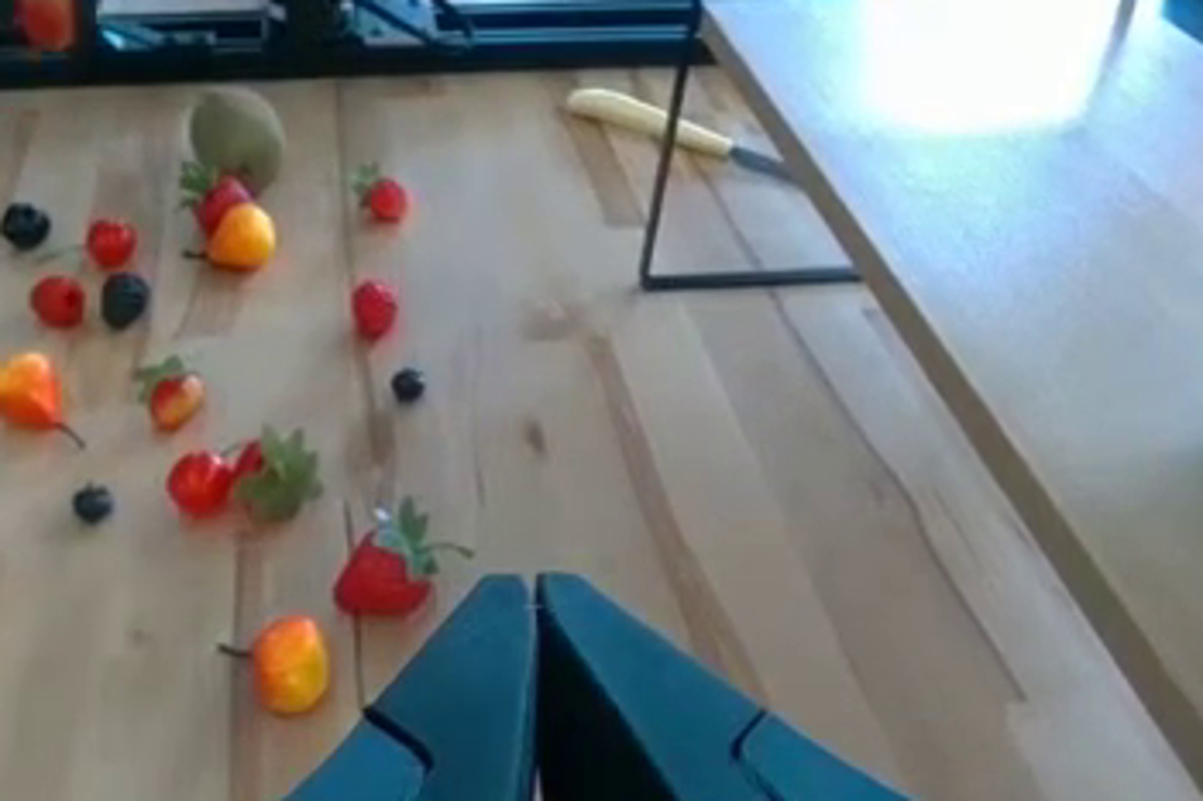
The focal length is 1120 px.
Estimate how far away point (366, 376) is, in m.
0.512
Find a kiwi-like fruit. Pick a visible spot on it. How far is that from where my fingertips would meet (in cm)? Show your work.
Where the fingertips would meet: at (547, 640), depth: about 10.9 cm
Kiwi-like fruit: at (235, 135), depth: about 61.0 cm
Forward = object depth - fingertip depth = 61.0 - 10.9 = 50.1 cm
Right of the fingertips: about -12.2 cm
Down from the fingertips: about -19.0 cm
Distance = sqrt(forward^2 + right^2 + down^2) = sqrt(50.1^2 + (-12.2)^2 + (-19.0)^2) = 55.0 cm
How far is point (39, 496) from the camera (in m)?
0.452
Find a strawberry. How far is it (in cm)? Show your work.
Pixel: (390, 572)
Edge pixels: (353, 615), (426, 532)
Size in the image = sqrt((426 - 353)^2 + (615 - 532)^2) = 111 px
True size: about 3.9 cm
Distance from the camera = focal length * true size / size in the image = 1120 * 3.9 / 111 = 39.4 cm
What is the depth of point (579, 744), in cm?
8.9
